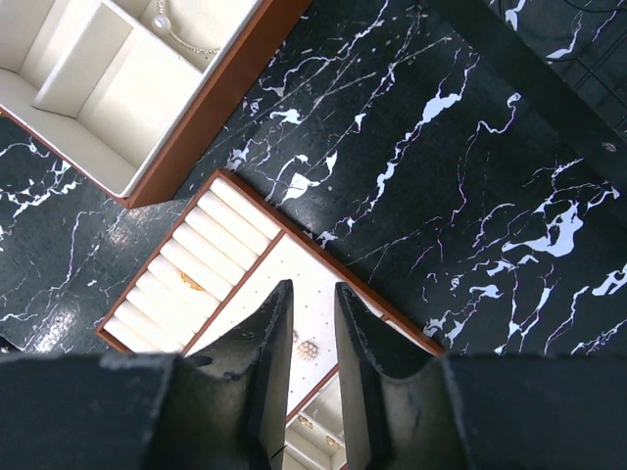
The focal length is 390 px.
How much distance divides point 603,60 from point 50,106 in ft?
1.181

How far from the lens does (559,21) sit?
0.800 feet

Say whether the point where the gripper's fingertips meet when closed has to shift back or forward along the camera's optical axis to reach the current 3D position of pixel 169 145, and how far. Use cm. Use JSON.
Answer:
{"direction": "forward", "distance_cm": 6.9}

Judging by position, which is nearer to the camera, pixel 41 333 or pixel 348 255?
pixel 348 255

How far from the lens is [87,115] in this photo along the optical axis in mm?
269

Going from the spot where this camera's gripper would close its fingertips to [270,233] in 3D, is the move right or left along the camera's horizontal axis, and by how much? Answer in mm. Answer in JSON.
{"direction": "left", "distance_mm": 30}

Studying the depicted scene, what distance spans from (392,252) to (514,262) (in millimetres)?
88

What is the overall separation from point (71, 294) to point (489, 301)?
324mm

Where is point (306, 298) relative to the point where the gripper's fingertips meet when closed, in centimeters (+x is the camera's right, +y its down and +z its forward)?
(-0.6, 2.1, 11.7)

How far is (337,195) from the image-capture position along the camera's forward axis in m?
0.274

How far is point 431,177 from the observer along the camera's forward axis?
0.878 feet

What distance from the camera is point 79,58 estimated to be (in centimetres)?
24.0

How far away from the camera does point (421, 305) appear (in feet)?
0.936

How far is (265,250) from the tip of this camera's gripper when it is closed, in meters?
0.120

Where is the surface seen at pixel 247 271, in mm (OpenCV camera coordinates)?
(-49, 23, 267)

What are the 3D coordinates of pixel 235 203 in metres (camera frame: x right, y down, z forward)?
(-0.055, -0.024, 0.260)

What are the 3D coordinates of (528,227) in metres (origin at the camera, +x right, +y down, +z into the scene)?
(0.149, -0.008, 0.269)

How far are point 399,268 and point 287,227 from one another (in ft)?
0.288

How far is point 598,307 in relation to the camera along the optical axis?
277mm

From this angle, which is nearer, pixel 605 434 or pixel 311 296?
pixel 605 434

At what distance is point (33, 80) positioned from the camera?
26.6cm

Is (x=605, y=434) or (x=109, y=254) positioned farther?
(x=109, y=254)

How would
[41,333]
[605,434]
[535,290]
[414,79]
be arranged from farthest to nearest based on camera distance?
[41,333] → [535,290] → [414,79] → [605,434]

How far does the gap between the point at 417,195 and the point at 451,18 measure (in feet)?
0.361

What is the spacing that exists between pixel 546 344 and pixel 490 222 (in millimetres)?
104

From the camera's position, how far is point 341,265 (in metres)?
0.276

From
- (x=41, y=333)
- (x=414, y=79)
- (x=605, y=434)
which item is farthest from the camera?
(x=41, y=333)
